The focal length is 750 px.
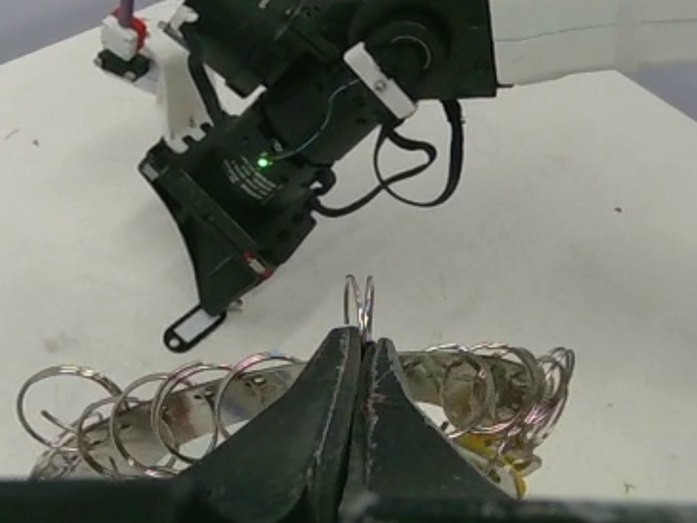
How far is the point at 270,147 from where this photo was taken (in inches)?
15.73

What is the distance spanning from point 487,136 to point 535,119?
63 millimetres

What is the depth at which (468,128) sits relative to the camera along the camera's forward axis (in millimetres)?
691

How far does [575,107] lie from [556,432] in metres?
0.365

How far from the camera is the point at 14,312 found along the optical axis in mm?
501

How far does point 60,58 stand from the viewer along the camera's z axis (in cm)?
65.9

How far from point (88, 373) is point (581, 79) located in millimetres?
567

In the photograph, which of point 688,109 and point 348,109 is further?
point 688,109

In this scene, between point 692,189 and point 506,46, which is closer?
point 506,46

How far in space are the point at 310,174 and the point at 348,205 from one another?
0.615ft

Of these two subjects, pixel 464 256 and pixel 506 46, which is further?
pixel 464 256

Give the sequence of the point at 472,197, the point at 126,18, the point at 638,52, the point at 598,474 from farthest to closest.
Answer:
the point at 472,197, the point at 598,474, the point at 126,18, the point at 638,52

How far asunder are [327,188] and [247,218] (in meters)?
0.056

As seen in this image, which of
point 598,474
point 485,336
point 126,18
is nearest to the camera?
point 126,18

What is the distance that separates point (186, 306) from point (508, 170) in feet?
1.025

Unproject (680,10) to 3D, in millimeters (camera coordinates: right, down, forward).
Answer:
(133, -101, 293)

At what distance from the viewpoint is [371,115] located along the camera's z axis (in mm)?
363

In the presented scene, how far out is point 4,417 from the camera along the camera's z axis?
457mm

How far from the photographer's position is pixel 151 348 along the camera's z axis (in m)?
0.501

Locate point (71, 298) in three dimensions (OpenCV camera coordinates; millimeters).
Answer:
(-186, 25, 515)

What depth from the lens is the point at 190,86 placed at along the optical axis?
402 millimetres

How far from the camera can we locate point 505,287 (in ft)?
1.908

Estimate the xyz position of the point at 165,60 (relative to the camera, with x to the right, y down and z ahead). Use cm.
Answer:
(-9.3, -10.3, 38.7)
